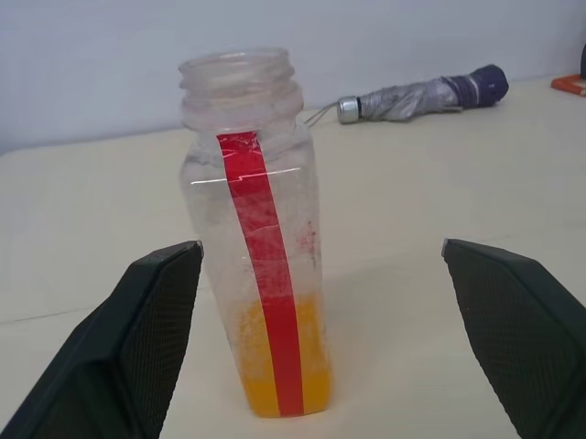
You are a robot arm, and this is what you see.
How far would I have to move to get from the little orange drink at <313, 356> to the spot at <250, 279> in a straight line?
5.4 cm

Can you tell how much farther the camera is from the spot at <287, 328> than from the spot at <255, 229>?
2.5 cm

Estimate how far from the lens the little orange drink at <313, 356> is.
16.5 cm

what's the real distance the spot at <255, 165> to the spot at <287, 328>
7.2 cm

Distance of the spot at <250, 279> from the lens?
13.9 cm

What's the depth of the spot at <255, 165> in this frame?
12.0 cm

